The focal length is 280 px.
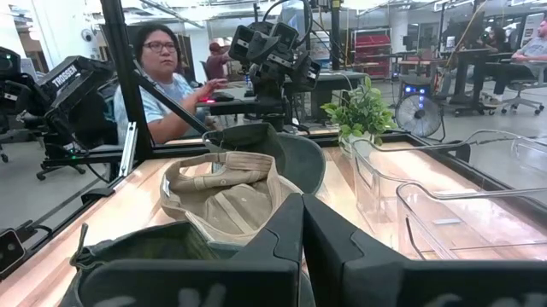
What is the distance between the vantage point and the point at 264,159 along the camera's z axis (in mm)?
497

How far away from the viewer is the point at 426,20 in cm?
405.9

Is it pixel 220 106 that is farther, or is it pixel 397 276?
pixel 220 106

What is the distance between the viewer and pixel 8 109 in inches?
25.55

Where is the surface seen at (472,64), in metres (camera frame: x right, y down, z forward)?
(2.896, -1.336, 4.019)

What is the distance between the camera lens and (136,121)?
0.73 m

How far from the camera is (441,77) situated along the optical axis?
4115mm

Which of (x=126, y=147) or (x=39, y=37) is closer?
(x=126, y=147)

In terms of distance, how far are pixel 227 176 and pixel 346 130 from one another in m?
0.29

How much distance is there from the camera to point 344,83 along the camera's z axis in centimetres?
124.6

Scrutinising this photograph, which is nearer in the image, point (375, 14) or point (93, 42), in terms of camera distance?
point (93, 42)

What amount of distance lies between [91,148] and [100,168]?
90 mm

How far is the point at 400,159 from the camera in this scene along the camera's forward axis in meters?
0.65

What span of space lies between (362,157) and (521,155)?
0.25m

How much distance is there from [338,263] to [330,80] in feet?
4.11

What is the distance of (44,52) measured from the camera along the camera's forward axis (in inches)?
127.67

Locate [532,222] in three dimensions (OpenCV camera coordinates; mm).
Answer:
(365, 95, 390)
